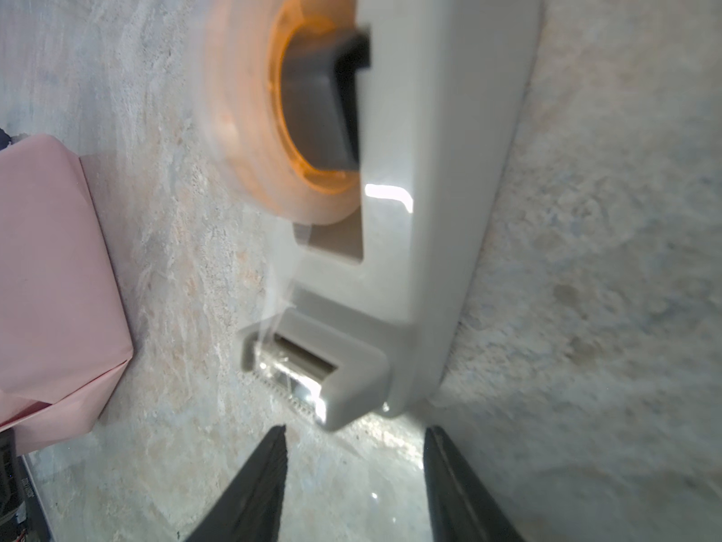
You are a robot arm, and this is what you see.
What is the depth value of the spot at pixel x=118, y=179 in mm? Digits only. 227
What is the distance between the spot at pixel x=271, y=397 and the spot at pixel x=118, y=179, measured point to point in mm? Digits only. 205
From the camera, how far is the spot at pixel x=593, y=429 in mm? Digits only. 75
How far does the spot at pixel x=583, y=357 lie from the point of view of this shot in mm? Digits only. 76
